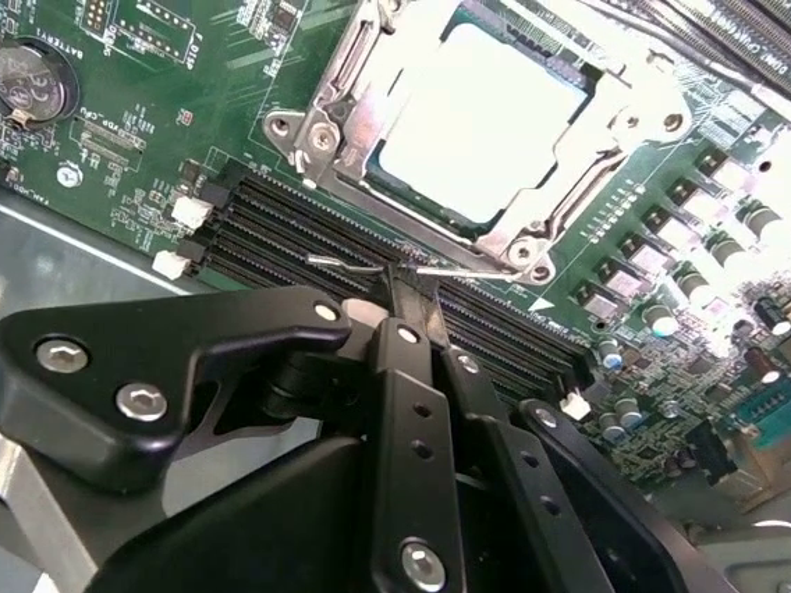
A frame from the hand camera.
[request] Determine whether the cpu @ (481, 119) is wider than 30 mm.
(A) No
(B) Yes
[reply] B
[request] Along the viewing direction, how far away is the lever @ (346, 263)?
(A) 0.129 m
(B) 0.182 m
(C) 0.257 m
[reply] B
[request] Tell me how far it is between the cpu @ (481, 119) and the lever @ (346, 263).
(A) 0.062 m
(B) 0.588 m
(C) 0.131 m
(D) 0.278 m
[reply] A
